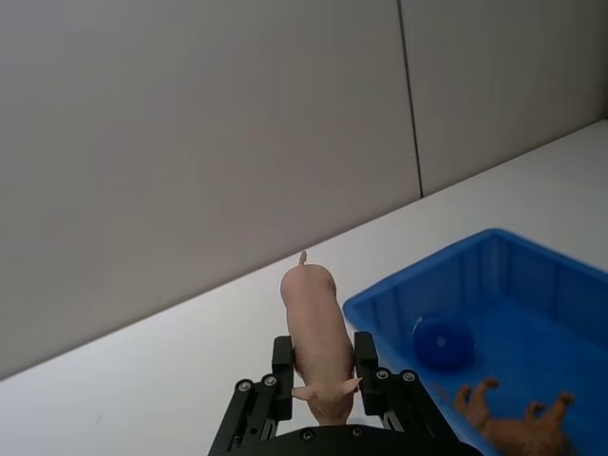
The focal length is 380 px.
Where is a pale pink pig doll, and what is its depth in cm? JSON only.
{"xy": [315, 320], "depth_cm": 16.3}
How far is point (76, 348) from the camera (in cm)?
44.8
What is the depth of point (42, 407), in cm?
35.1
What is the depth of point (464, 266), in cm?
33.7
